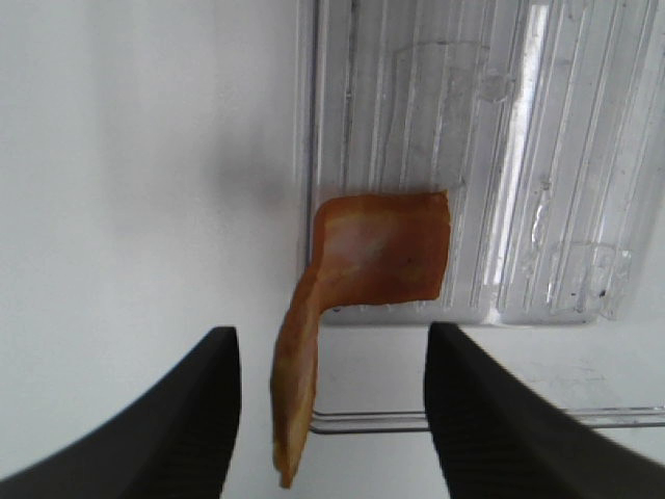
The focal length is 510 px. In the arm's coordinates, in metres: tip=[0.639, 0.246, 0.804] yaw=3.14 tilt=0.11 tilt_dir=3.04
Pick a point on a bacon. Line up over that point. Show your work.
Bacon: pixel (379, 251)
Spot straight below the gripper: (306, 244)
Offset right in the picture ≈ 0.026 m
Offset up in the picture ≈ -0.002 m
Picture right, in the arm's axes = (cos(yaw), sin(yaw)) = (cos(3.14), sin(3.14)) = (-1.000, 0.002)
Picture up, in the arm's axes = (-sin(yaw), cos(yaw)) = (-0.002, -1.000)
Move = offset right * picture right + offset up * picture up = 0.026 * (-1.000, 0.002) + (-0.002) * (-0.002, -1.000) = (-0.026, 0.002) m
Goal = tip + move = (0.639, 0.246) + (-0.026, 0.002) = (0.613, 0.248) m
Length of the move = sqrt((-0.026)^2 + 0.002^2) = 0.026 m
Lined up before moving (within 0.02 m)? 0.026 >= 0.02, so no
